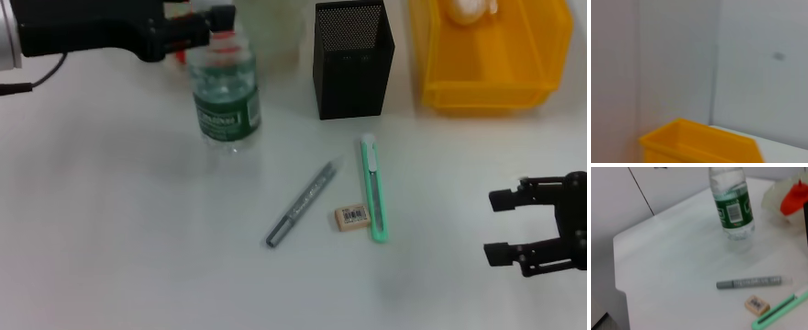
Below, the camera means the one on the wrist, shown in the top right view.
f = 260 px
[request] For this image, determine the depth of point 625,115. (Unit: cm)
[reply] 49.1
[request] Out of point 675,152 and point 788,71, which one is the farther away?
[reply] point 788,71
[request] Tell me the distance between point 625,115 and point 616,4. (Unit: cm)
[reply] 19.5
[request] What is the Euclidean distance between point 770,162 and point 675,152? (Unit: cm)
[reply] 34.0
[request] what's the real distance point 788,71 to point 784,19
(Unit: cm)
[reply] 15.1
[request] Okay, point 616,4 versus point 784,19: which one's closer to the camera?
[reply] point 616,4
